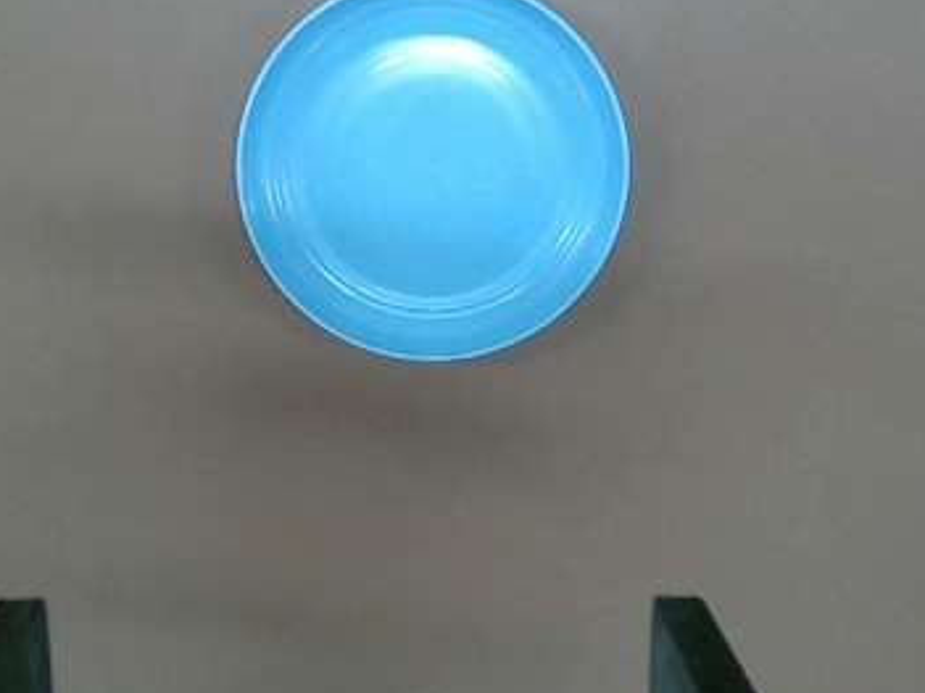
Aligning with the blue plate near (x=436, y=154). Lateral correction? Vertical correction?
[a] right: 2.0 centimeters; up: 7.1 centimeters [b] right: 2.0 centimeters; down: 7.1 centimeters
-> [a]
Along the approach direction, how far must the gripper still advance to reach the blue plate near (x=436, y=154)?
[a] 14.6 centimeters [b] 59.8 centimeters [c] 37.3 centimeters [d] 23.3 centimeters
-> [c]
